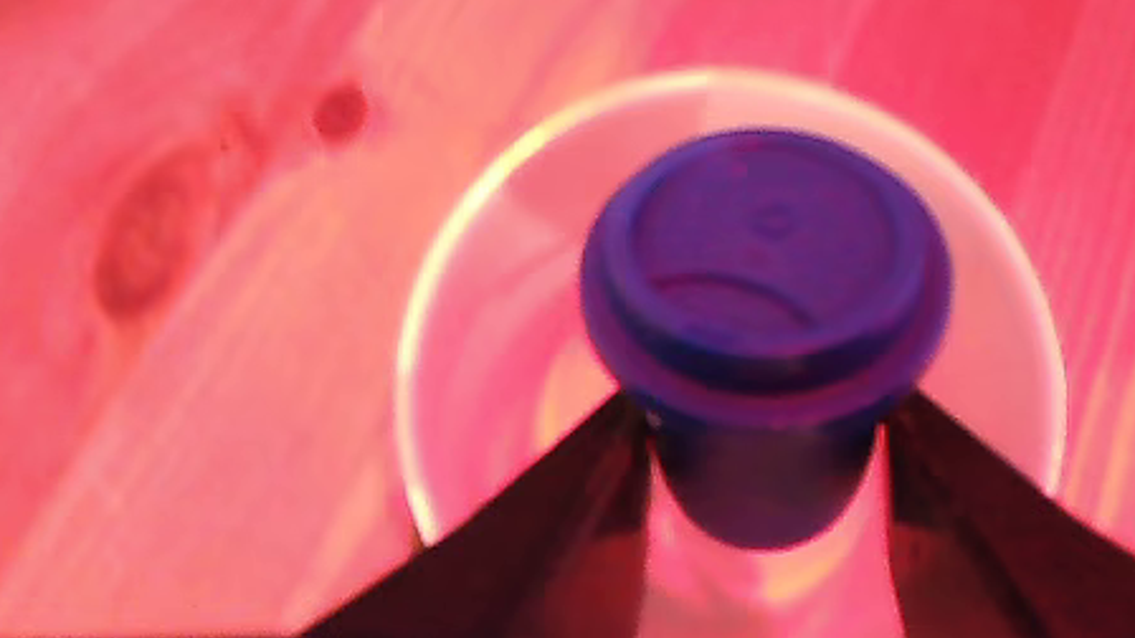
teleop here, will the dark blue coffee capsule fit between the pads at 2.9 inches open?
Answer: Yes
